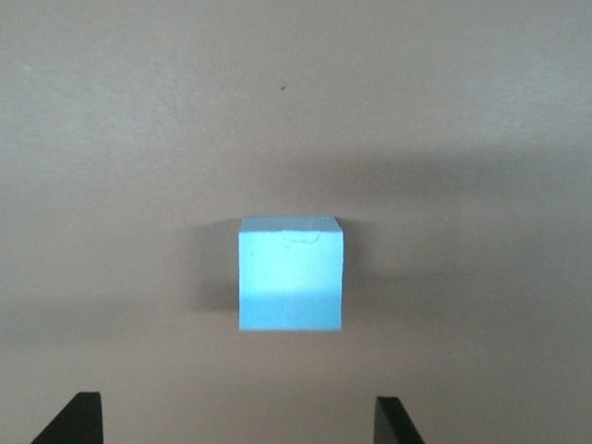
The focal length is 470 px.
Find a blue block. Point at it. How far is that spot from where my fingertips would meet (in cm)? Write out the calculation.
Where the fingertips would meet: pixel (238, 423), depth ~ 16.4 cm
Blue block: pixel (291, 274), depth ~ 26.0 cm
Ahead = object depth - fingertip depth = 26.0 - 16.4 = 9.6 cm
Right of the fingertips ~ 2.3 cm
Down from the fingertips ~ -4.7 cm
Straight-line distance = sqrt(ahead**2 + right**2 + down**2) = sqrt(9.6**2 + 2.3**2 + (-4.7)**2) = 10.9 cm
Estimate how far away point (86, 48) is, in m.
0.294
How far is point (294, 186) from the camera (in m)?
0.310
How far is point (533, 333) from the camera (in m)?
0.329
